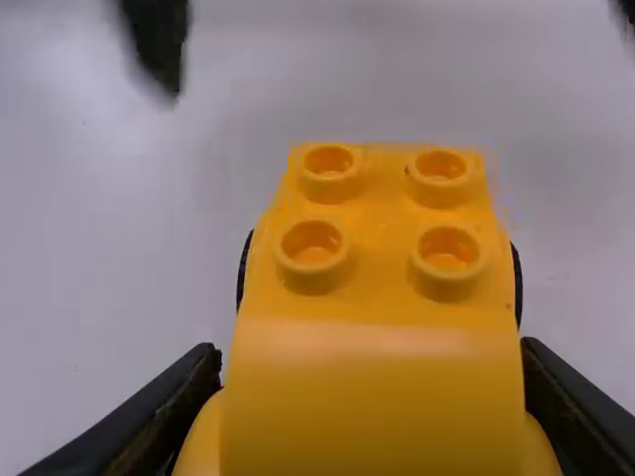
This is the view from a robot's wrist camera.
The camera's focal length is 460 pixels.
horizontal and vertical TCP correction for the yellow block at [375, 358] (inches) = right by 0.0, up by 1.3
